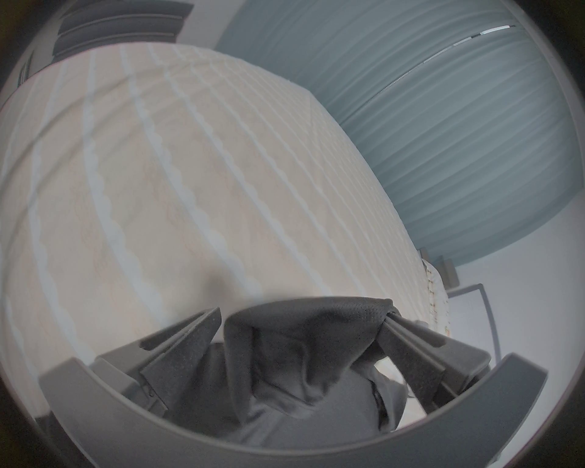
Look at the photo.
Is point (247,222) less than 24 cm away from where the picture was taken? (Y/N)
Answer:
Y
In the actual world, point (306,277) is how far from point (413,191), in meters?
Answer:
1.31 m
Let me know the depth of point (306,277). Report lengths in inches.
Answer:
8 in
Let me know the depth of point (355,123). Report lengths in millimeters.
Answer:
972 mm
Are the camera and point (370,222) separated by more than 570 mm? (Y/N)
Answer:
N
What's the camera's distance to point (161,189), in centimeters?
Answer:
12 cm
